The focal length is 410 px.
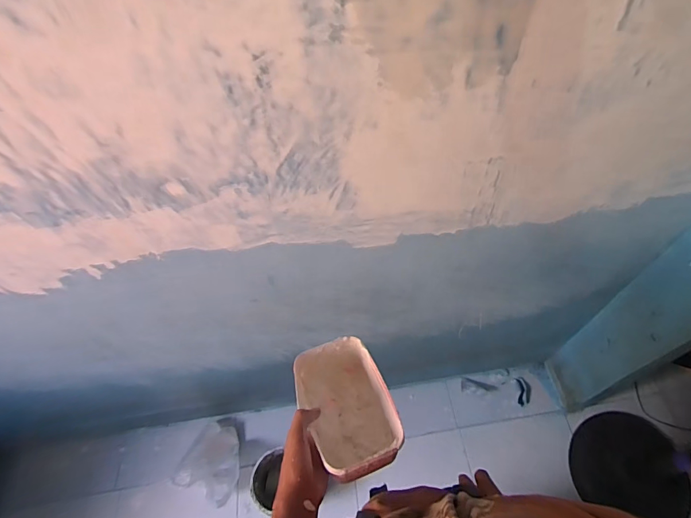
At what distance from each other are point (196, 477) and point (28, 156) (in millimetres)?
1206

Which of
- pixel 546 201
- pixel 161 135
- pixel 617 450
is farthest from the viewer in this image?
pixel 617 450

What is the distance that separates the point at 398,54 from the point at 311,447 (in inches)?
19.31

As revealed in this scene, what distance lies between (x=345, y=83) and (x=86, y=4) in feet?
0.805

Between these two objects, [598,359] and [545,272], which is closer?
[545,272]

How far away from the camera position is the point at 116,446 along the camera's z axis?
64.00 inches

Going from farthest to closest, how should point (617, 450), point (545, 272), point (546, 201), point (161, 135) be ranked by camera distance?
point (617, 450), point (545, 272), point (546, 201), point (161, 135)

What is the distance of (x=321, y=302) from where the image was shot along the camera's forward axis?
93.2 cm

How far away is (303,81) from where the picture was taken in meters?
0.457

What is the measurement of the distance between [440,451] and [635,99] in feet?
4.291

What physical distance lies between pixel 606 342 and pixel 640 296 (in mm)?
258

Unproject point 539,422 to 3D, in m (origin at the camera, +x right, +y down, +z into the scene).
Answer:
(0.736, 0.618, 1.482)

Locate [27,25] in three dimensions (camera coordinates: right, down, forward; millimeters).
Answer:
(-284, -210, 390)

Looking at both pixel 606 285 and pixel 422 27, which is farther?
pixel 606 285

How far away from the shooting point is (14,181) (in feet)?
1.769

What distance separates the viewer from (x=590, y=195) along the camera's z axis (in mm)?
704

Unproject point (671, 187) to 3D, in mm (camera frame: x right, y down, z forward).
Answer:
(577, -128, 674)

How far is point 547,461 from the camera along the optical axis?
55.69 inches

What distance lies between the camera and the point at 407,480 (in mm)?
1397

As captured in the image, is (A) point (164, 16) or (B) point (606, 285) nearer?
(A) point (164, 16)

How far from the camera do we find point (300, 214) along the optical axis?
65.3cm

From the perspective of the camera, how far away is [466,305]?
1.074 m

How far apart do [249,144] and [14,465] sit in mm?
1494
